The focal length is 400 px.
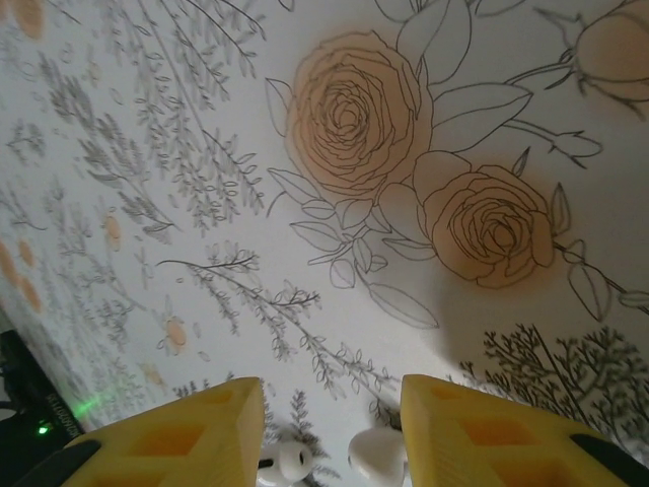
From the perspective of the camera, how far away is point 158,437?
0.070m

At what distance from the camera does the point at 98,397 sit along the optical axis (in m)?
0.264

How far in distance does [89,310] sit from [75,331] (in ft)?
0.129

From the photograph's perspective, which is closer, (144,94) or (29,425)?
(144,94)

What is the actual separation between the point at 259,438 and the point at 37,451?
1.003 feet

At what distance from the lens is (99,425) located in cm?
28.0

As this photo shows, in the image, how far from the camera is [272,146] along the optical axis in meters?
0.114

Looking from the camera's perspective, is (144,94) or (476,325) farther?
(144,94)

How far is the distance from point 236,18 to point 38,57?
0.133m

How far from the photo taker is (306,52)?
99 mm

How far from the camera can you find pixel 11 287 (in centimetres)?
31.4

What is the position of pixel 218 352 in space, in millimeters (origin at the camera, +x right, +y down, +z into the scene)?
(-45, 45, 162)

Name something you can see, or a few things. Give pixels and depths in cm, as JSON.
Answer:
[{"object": "white earbud", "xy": [377, 453], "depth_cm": 10.7}]

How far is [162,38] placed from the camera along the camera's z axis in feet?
0.422

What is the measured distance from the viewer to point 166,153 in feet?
0.475

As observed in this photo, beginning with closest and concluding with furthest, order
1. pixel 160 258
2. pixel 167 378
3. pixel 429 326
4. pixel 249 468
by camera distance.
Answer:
pixel 249 468, pixel 429 326, pixel 160 258, pixel 167 378

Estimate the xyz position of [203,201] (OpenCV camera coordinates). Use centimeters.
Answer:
(-4.4, -1.5, 14.0)

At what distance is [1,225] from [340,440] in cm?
29.5
